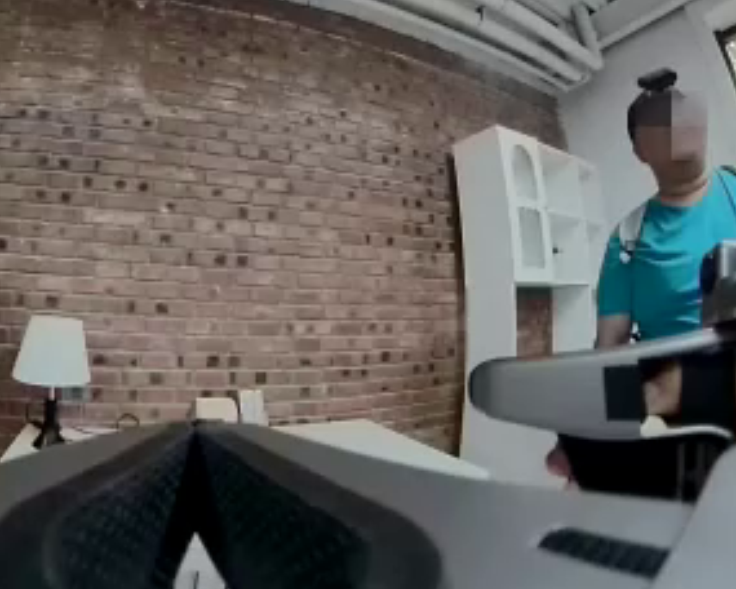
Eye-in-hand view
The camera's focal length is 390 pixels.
1. what's the real distance the point at (32, 285) to the point at (499, 78)
A rough figure will do. Spell it out.
two hundred fifty-six centimetres
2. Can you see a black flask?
no
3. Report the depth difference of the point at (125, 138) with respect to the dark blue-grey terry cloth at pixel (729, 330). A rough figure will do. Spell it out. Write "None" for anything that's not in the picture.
None
